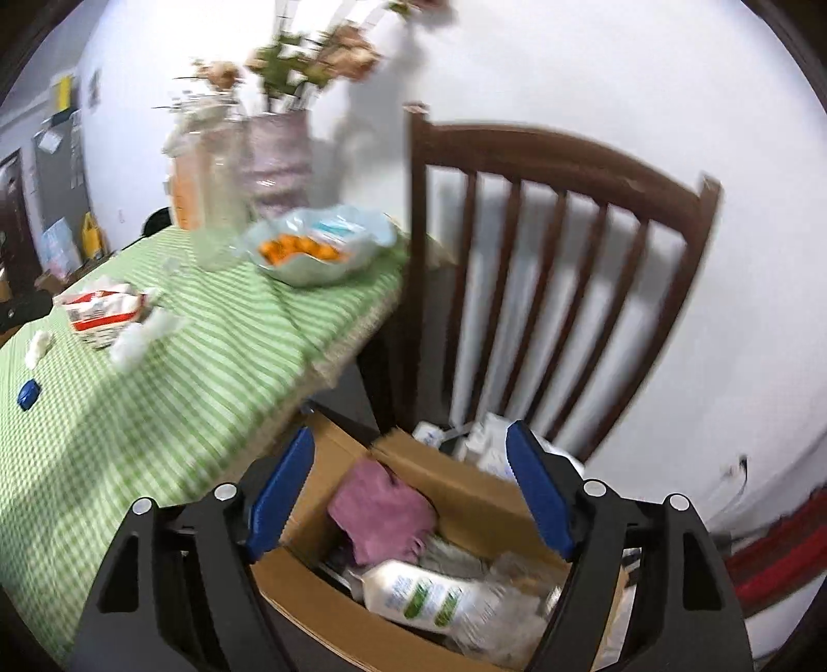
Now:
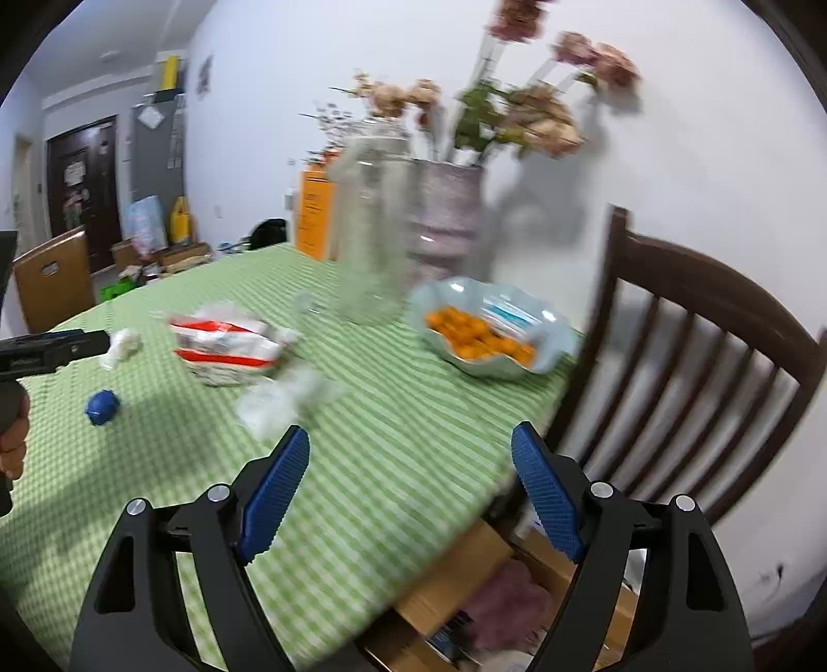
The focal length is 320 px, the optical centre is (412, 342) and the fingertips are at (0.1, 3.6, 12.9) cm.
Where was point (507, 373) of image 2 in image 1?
[327, 276]
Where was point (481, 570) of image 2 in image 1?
[335, 475]
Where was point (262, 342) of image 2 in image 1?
[125, 298]
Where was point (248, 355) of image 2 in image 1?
[117, 312]
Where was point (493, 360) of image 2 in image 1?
[296, 262]
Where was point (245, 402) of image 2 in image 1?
[114, 348]
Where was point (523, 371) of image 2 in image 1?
[342, 272]
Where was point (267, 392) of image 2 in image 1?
[127, 333]
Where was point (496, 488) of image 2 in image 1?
[299, 371]
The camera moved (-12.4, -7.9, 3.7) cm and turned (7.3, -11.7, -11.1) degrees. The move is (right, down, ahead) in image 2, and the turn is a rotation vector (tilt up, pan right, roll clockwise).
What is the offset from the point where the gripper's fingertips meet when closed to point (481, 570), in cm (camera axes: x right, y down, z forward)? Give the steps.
Same point in image 1: (335, 475)
Lens distortion: too large to triangulate
Depth: about 27.3 cm
Right of the camera: about 7.5 cm
Down from the camera: about 24.5 cm
From the fingertips = (right, down, depth) - fingertips = (7.5, 24.5, 27.3) - (0.1, 3.6, 12.9) = (7.4, 20.9, 14.4) cm
Between the fingers? no
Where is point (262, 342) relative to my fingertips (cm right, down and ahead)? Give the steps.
Same point in image 1: (125, 298)
Lens distortion: too large to triangulate
Depth: about 31.9 cm
Right of the camera: about -16.2 cm
Down from the camera: about 0.0 cm
From the fingertips = (right, down, depth) - fingertips = (-16.2, 0.0, 31.9) - (0.1, 3.6, 12.9) = (-16.3, -3.6, 19.0) cm
Between the fingers? no
